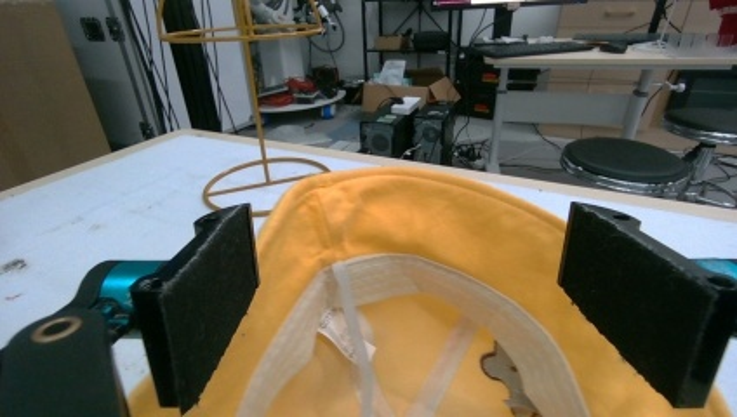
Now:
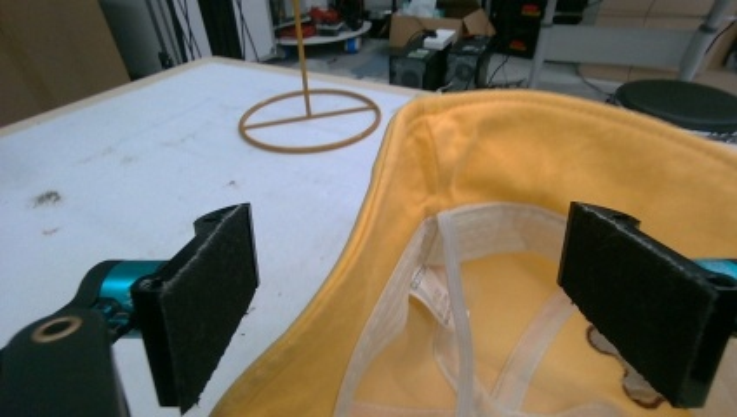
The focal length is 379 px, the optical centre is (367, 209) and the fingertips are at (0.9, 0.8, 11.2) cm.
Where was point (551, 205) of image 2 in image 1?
[425, 254]
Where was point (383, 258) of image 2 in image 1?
[278, 299]
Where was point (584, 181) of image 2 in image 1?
[447, 233]
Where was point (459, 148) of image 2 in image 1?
[346, 212]
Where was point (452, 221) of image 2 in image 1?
[346, 269]
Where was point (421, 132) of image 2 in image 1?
[312, 201]
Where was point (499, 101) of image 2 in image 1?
[378, 175]
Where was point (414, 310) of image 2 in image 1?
[325, 347]
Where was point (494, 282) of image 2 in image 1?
[399, 321]
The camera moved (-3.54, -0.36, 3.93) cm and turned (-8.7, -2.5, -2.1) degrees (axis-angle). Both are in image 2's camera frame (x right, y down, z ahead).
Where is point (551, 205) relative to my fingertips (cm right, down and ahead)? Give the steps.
In image 1: (425, 254)
Lens distortion: small
With the camera's turn undone = (425, 254) rotated by (8.7, 2.5, 2.1) degrees = (441, 199)
Shift in x = 441 - 551 = -110 px
Pixels from centre = 441 - 367 = 74 px
Depth = (focal length * move right - pixels from centre * move ahead) / shift = (379 * (-3.54) - 74 * 3.93) / (-110) = (-1341.66 - 290.82) / (-110) = -1632.48 / (-110) = 14.8 cm
Right of the camera = (x - centre x) * depth / focal length = (551 - 367) * 14.8 / 379 = 7.2 cm
Down from the camera = (y - centre y) * depth / focal length = (205 - 209) * 14.8 / 379 = -0.2 cm
From the fingertips = (right, down, depth) - fingertips = (7.2, -0.2, 14.8) - (0.9, 0.8, 11.2) = (6.3, -1.0, 3.6) cm
Would closing now pinch that exact spot? no
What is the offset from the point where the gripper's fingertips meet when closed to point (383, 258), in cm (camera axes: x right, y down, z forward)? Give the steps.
In image 1: (278, 299)
Lens distortion: small
With the camera's turn undone = (278, 299) rotated by (8.7, 2.5, 2.1) degrees = (295, 236)
Shift in x = 295 - 383 = -88 px
Pixels from centre = 295 - 367 = -72 px
Depth = (focal length * move right - pixels from centre * move ahead) / shift = (379 * (-3.54) - (-72) * 3.93) / (-88) = (-1341.66 - (-282.96)) / (-88) = -1058.7 / (-88) = 12.0 cm
Right of the camera = (x - centre x) * depth / focal length = (383 - 367) * 12.0 / 379 = 0.5 cm
Down from the camera = (y - centre y) * depth / focal length = (258 - 209) * 12.0 / 379 = 1.6 cm
From the fingertips = (right, down, depth) - fingertips = (0.5, 1.6, 12.0) - (0.9, 0.8, 11.2) = (-0.4, 0.8, 0.8) cm
Would closing now pinch that exact spot? maybe
